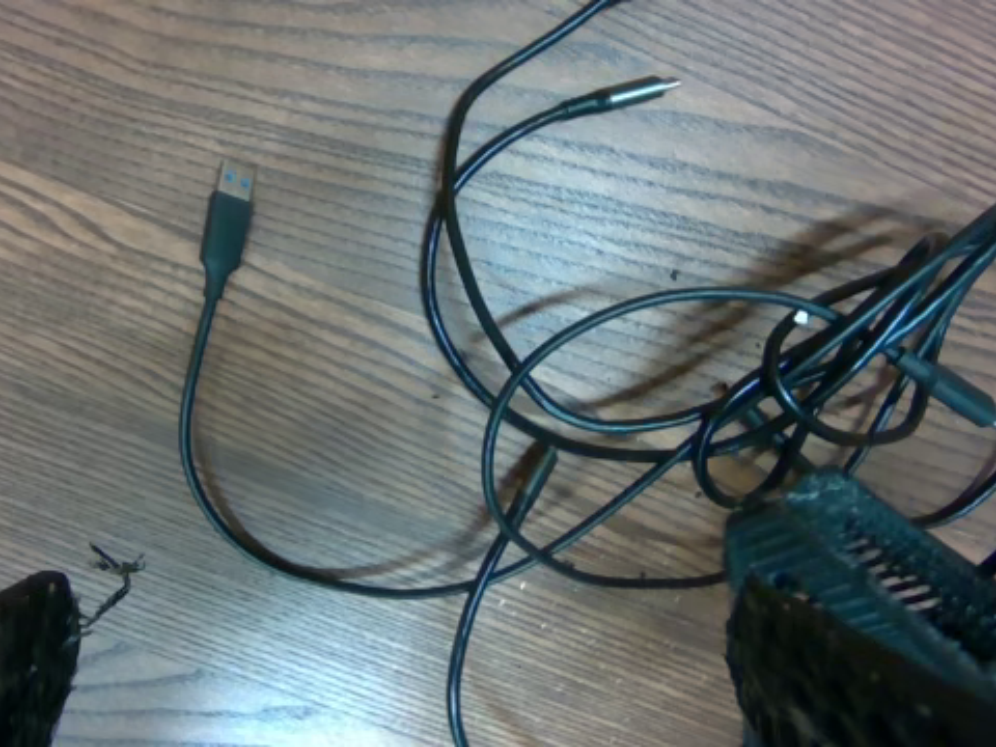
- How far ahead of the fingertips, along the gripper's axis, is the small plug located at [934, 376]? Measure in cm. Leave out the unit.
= 13.2
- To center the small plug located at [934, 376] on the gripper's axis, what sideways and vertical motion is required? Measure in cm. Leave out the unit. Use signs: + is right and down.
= 17.7, 2.8
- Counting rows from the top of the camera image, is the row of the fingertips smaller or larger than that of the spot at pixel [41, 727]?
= smaller
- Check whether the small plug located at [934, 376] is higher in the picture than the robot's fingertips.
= yes
